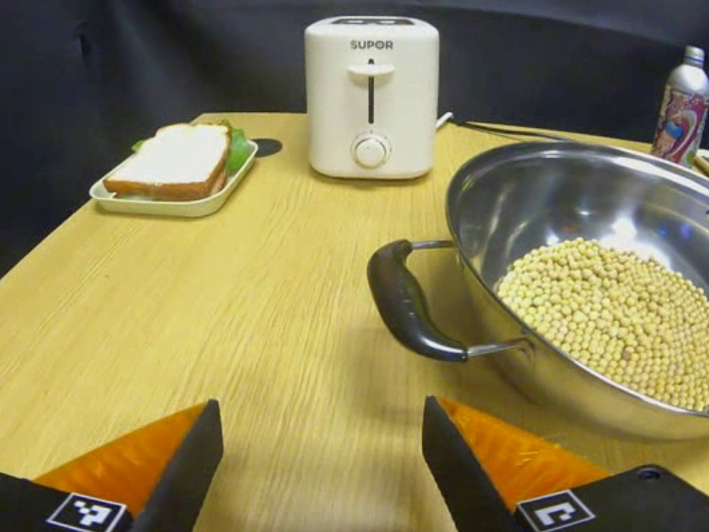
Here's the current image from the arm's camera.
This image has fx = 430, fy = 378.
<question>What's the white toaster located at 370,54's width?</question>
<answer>10.5 cm.</answer>
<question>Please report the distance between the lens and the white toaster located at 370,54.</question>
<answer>30.0 cm.</answer>
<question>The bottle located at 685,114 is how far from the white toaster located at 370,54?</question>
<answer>36.8 cm.</answer>
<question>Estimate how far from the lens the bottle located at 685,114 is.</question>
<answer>33.7 cm.</answer>
